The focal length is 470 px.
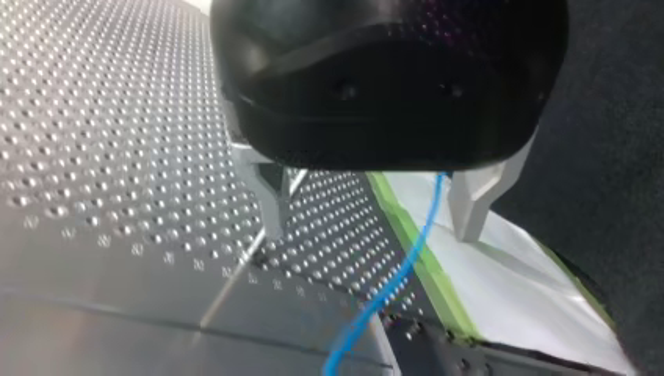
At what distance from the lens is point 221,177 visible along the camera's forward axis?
42.8 cm

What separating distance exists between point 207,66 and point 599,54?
2.188 ft

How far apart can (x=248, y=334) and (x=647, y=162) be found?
772 mm

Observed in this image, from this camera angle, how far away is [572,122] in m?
0.864

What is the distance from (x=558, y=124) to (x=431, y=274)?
525 mm

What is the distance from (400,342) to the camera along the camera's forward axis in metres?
0.372

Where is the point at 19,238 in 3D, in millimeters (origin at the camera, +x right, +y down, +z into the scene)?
(-173, 20, 259)

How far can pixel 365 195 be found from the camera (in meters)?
0.583

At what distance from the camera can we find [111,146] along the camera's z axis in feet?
1.223

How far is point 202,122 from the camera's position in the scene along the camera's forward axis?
496mm

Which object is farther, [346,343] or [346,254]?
[346,254]

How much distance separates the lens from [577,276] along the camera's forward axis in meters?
0.845

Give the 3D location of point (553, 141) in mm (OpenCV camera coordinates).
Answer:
(399, -113, 882)

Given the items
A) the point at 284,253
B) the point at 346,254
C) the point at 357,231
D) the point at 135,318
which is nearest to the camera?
the point at 135,318

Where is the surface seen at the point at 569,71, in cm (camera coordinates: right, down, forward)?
(41.8, -23.8, 86.3)

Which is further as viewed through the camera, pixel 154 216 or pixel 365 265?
pixel 365 265

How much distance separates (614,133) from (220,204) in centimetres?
73.5

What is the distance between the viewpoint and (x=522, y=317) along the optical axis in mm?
559

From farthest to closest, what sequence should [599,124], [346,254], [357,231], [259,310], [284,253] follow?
[599,124] → [357,231] → [346,254] → [284,253] → [259,310]

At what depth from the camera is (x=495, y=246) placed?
698mm

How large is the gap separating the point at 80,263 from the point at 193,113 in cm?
26.6

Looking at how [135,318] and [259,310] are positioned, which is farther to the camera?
[259,310]

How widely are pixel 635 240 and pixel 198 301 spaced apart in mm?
749
